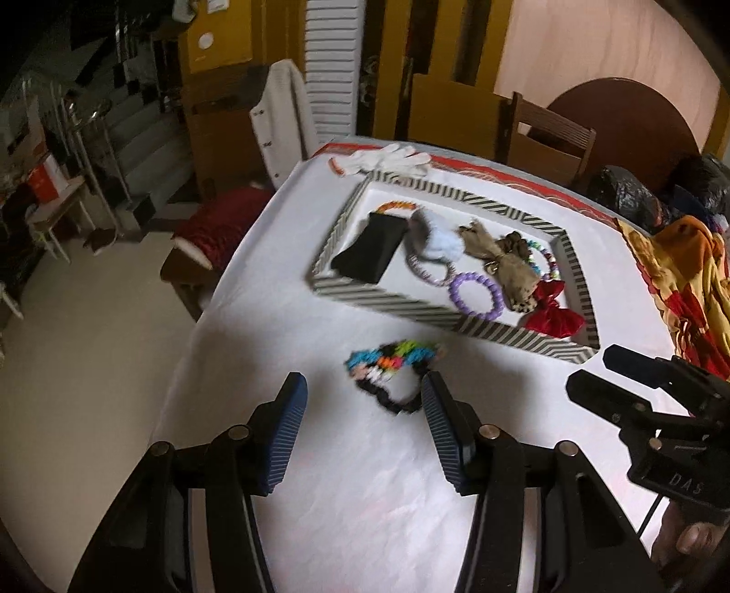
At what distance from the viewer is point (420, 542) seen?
16.1 centimetres

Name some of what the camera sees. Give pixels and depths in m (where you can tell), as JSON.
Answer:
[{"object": "floor", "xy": [91, 329]}, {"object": "patterned orange cloth", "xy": [685, 278]}, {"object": "white glove", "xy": [388, 158], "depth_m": 0.479}, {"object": "striped tray", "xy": [388, 308], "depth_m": 0.274}]

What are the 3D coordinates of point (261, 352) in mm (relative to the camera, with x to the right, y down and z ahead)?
(-99, 44, 249)

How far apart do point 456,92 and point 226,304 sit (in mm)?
986

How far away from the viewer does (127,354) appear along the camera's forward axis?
95.8 centimetres

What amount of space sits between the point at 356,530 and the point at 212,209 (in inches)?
41.46

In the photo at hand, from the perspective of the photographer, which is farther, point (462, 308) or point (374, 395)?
point (462, 308)

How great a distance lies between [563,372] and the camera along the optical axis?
0.839 ft

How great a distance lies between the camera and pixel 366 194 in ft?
1.31

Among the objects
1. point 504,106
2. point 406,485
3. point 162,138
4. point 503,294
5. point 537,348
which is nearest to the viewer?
point 406,485

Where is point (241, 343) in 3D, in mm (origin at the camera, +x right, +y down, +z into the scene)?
(-121, 36, 253)

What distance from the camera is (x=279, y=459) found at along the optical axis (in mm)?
77

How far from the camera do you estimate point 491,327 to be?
0.25m

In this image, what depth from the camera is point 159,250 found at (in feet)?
4.42

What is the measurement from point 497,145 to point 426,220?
0.83m

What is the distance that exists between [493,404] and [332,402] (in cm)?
14.9

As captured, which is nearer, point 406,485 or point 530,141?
point 406,485

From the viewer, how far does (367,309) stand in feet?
0.94
